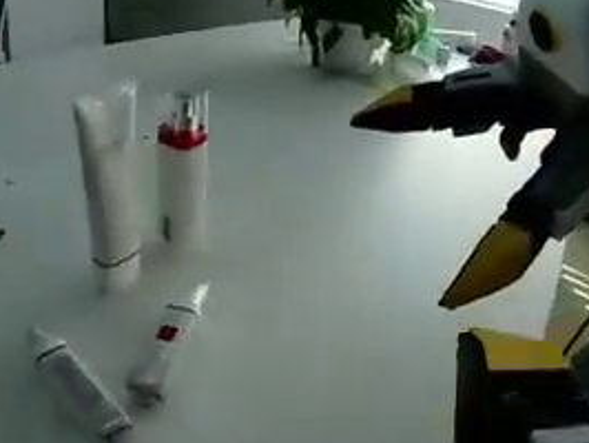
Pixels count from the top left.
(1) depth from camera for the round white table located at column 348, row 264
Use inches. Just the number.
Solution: 19
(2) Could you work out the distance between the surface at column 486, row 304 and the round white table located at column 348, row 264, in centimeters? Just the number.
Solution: 15
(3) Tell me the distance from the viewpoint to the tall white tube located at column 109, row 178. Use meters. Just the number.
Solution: 0.33
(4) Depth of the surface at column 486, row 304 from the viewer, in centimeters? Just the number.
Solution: 44
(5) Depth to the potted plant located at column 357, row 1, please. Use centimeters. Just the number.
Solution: 98
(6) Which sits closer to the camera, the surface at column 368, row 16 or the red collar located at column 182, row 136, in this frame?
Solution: red collar located at column 182, row 136
